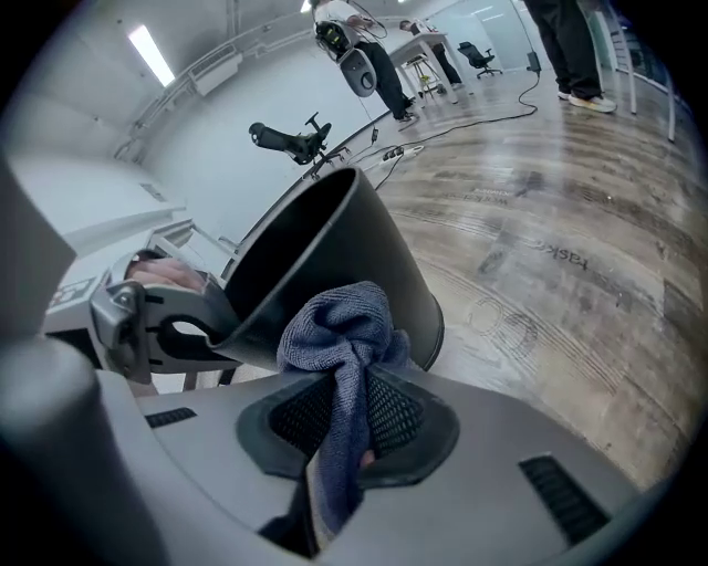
Looking at this photo, would you say the spot at (x=478, y=311) is nearer to the camera than the bunched blue cloth at pixel (x=345, y=328)?
nope
distance camera the spot at (x=436, y=283)
Report lengths in centimetres. Leave out the unit.
30.0
which of the spot at (x=196, y=304) and the spot at (x=324, y=409) does the camera see from farther away
spot at (x=196, y=304)
Tell which is farther away: the spot at (x=221, y=165) or the spot at (x=394, y=143).
spot at (x=221, y=165)
For this image, determine the depth of the spot at (x=466, y=354). Report lengths in centimetres. Leave out the unit.
20.7
Distance of the bunched blue cloth at pixel (x=345, y=328) relative to the spot at (x=394, y=143), in centimetres? Leave out the unit.
144.1
